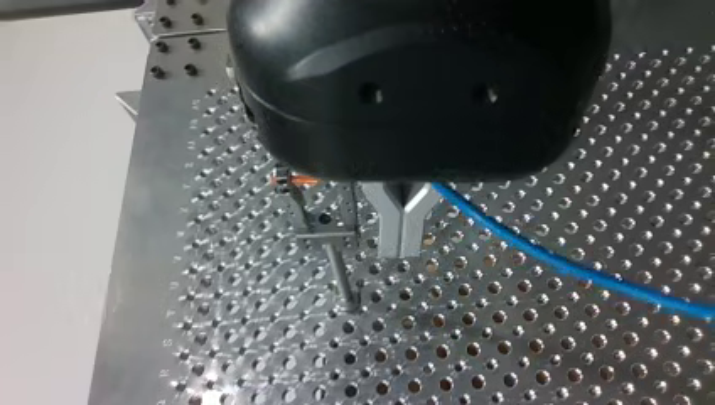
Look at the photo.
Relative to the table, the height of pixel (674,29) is 0 centimetres.
